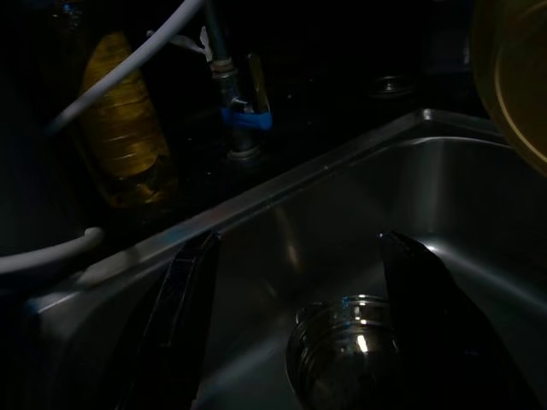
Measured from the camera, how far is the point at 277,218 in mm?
387

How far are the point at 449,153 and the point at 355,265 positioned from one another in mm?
191

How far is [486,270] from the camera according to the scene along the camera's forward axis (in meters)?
0.45

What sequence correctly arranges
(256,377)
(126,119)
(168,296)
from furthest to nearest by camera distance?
(256,377), (126,119), (168,296)

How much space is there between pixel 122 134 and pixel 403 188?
34.8 cm

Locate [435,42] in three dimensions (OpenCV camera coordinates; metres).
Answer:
(0.243, -0.238, 0.510)

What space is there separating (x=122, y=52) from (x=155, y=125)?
0.07m

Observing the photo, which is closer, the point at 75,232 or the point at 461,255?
the point at 75,232

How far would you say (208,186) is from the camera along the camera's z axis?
1.239ft

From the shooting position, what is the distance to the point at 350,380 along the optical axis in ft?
1.27

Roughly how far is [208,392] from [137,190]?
239 millimetres

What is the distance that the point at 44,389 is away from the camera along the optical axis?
24.0cm

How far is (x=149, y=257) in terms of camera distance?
0.34 m

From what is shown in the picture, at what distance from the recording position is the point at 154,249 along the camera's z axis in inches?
13.41

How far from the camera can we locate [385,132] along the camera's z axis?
1.453 ft

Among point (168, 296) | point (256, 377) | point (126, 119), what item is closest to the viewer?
point (168, 296)

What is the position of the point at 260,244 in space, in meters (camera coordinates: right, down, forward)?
(-0.014, 0.047, 0.386)

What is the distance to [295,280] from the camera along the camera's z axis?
433mm

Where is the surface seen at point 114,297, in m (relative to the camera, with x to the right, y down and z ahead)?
(-0.143, 0.087, 0.313)

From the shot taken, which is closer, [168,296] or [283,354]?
[168,296]

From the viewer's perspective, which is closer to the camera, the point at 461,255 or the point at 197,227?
the point at 197,227

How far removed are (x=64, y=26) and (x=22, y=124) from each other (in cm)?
9.0

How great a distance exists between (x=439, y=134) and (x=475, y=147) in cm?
4.6
